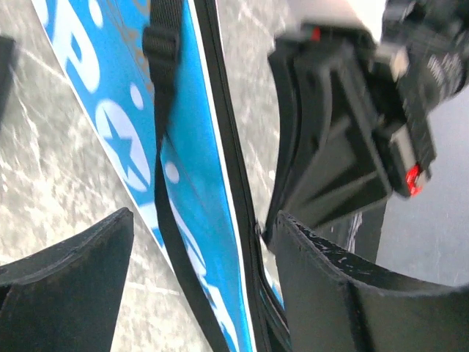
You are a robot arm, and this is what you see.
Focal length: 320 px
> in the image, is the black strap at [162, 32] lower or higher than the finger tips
higher
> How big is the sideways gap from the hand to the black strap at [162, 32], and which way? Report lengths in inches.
left by 0.9
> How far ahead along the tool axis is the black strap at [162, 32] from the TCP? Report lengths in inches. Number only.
3.2
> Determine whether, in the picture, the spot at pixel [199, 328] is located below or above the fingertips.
below
